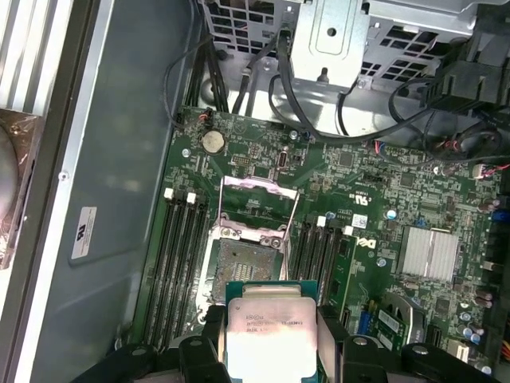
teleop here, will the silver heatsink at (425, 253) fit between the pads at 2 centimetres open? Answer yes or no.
no

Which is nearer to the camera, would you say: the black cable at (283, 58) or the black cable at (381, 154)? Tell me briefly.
It's the black cable at (283, 58).

